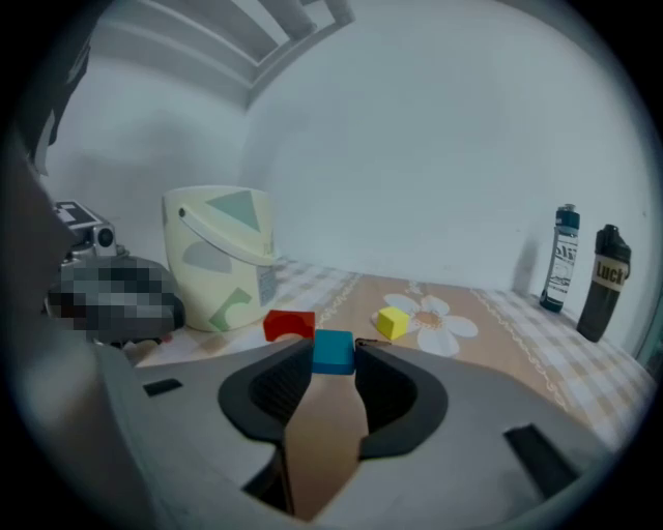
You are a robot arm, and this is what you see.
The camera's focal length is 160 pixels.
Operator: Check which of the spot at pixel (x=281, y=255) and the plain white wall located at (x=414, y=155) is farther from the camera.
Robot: The spot at pixel (x=281, y=255).
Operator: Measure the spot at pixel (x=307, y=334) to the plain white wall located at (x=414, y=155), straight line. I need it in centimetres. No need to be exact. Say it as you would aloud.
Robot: Forty-nine centimetres.
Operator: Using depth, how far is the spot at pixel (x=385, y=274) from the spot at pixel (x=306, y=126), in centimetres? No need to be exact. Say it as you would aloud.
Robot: Fifty-six centimetres.
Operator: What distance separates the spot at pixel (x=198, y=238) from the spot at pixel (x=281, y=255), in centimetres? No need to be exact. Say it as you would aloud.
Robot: Forty-three centimetres.
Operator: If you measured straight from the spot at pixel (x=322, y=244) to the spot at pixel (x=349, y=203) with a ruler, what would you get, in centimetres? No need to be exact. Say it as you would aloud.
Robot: Sixteen centimetres.
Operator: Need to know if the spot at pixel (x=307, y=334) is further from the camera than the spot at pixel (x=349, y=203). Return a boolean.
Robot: False
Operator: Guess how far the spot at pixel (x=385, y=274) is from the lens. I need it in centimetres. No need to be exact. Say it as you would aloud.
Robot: Forty-four centimetres.
